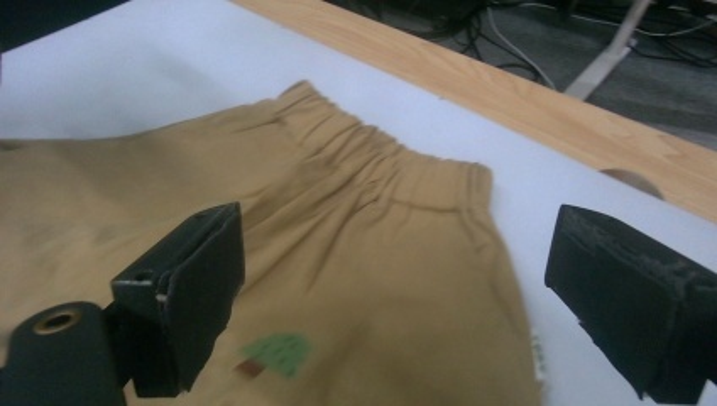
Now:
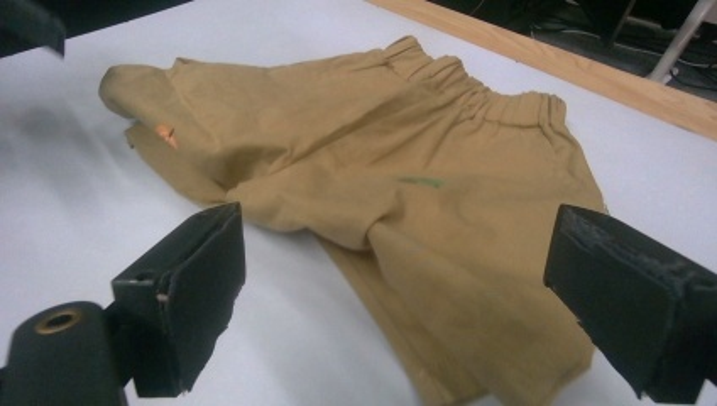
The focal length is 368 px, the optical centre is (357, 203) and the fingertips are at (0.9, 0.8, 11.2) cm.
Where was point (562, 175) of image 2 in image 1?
[482, 292]
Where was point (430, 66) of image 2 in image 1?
[325, 127]
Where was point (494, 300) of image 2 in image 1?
out of view
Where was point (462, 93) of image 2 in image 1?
[364, 165]
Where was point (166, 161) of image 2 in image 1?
out of view
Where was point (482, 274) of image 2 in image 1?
out of view
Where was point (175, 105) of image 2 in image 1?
out of view
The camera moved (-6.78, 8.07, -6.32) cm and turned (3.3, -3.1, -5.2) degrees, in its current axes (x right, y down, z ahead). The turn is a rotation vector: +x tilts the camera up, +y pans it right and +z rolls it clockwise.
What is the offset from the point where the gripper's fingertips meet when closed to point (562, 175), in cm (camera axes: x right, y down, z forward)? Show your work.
Same point in image 1: (482, 292)
Lens distortion: small
Without the rotation = (482, 292) rotated by (-3.3, 3.1, 5.2) degrees = (497, 329)
Shift in y = 329 - 175 = 154 px
Pixels from centre = 329 - 203 = 126 px
Depth = (focal length · move down - pixels from centre · move ahead) / shift = (368 · 8.07 - 126 · (-6.32)) / 154 = (2969.76 - (-796.32)) / 154 = 3766.08 / 154 = 24.5 cm
Right of the camera ≈ 13.8 cm
Down from the camera ≈ -1.9 cm
Offset = (right, down, depth) - fingertips = (13.8, -1.9, 24.5) - (0.9, 0.8, 11.2) = (12.9, -2.7, 13.3) cm
Would the fingertips close on that exact spot? no
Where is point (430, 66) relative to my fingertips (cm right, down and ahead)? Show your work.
Same point in image 1: (325, 127)
Lens distortion: small
Without the rotation = (325, 127) rotated by (-3.3, 3.1, 5.2) degrees = (351, 147)
Shift in y = 147 - 66 = 81 px
Pixels from centre = 147 - 203 = -56 px
Depth = (focal length · move down - pixels from centre · move ahead) / shift = (368 · 8.07 - (-56) · (-6.32)) / 81 = (2969.76 - 353.92) / 81 = 2615.84 / 81 = 32.3 cm
Right of the camera = (x - centre x) · depth / focal length = (430 - 357) · 32.3 / 368 = 6.4 cm
Down from the camera = (y - centre y) · depth / focal length = (66 - 203) · 32.3 / 368 = -12.0 cm
Offset = (right, down, depth) - fingertips = (6.4, -12.0, 32.3) - (0.9, 0.8, 11.2) = (5.5, -12.8, 21.1) cm
Would the fingertips close on that exact spot? no
